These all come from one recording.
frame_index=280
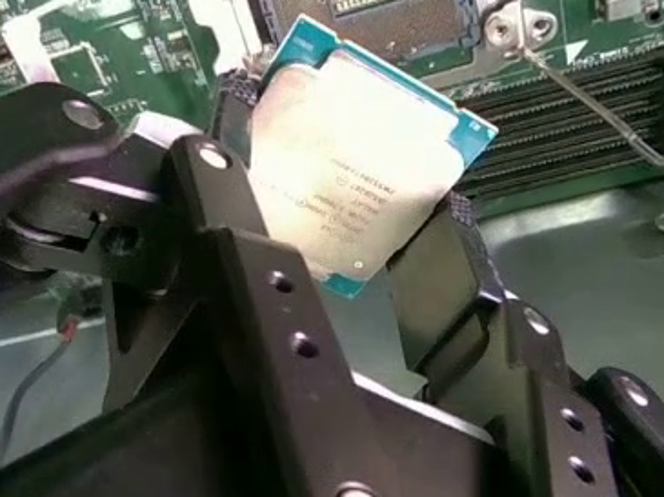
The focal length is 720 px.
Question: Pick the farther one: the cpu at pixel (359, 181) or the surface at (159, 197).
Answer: The cpu at pixel (359, 181).

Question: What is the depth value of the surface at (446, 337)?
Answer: About 134 millimetres.

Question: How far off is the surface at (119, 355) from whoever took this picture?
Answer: About 105 millimetres.

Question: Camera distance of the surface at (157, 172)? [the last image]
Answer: About 111 millimetres.

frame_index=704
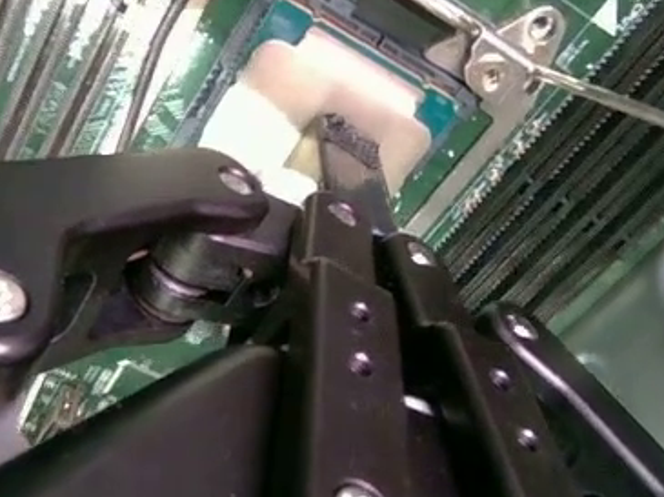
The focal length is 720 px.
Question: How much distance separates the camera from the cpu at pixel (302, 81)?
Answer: About 144 millimetres.

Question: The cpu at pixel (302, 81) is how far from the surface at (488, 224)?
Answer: About 59 millimetres.

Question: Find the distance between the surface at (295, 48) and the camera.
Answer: About 140 millimetres.

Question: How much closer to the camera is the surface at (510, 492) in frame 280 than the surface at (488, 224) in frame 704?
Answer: 86 millimetres.

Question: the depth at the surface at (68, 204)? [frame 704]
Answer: About 87 millimetres.

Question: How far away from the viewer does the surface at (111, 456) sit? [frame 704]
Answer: About 64 millimetres.

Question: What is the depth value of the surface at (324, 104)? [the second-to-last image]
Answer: About 139 millimetres.

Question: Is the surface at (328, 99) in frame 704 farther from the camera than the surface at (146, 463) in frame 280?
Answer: Yep.

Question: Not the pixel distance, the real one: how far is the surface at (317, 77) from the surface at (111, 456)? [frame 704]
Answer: About 97 millimetres.

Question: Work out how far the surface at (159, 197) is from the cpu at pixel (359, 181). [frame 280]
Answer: About 53 millimetres.

